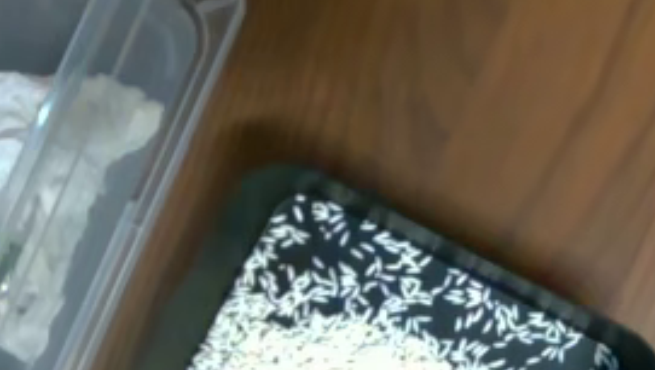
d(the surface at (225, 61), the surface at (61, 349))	14.0 centimetres
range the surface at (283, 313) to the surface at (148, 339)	6.0 centimetres
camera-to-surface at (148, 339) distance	35.3 centimetres
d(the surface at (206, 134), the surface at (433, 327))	13.1 centimetres
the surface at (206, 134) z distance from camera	35.9 centimetres
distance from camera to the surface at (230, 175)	35.6 centimetres
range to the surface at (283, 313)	34.1 centimetres
